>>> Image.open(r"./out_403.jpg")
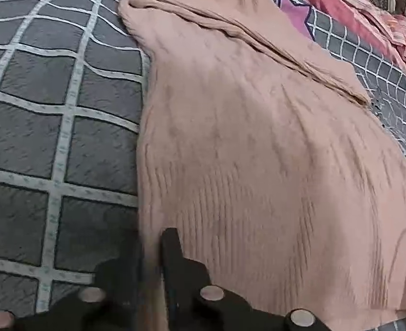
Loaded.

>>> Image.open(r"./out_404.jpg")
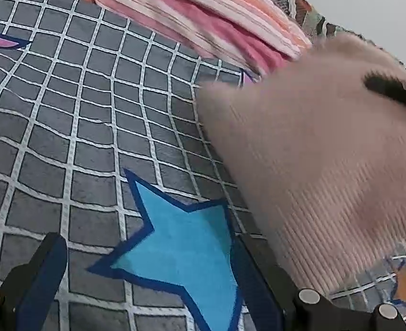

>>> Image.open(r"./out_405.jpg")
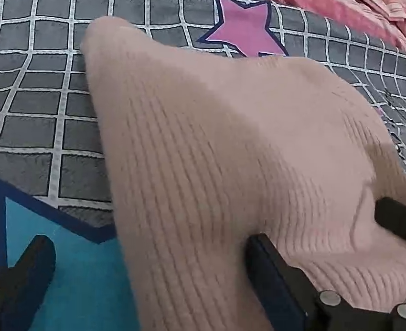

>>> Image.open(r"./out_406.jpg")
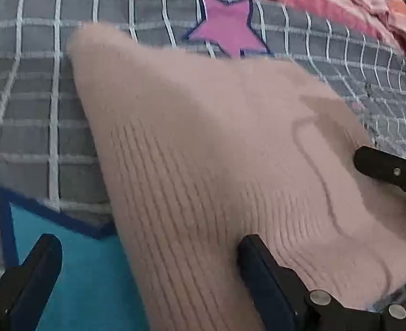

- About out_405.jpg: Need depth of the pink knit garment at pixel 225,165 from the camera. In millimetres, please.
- 118 mm
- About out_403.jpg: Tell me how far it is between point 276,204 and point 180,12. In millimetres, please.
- 217 mm
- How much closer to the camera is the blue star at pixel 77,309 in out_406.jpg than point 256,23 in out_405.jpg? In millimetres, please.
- 223 mm
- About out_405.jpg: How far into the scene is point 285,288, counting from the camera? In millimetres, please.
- 83 mm
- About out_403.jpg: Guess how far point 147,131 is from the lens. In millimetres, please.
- 143 mm
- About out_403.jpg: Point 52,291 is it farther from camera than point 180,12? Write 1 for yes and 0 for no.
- 0
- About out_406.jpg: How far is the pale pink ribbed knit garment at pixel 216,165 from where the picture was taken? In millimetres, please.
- 137 mm
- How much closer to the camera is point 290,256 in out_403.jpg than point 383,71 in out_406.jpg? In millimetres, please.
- 308 mm
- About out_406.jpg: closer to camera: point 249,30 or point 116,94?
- Point 116,94
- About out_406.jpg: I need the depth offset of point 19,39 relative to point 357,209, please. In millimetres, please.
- 83 mm
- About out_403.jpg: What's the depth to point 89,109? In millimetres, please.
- 136 mm
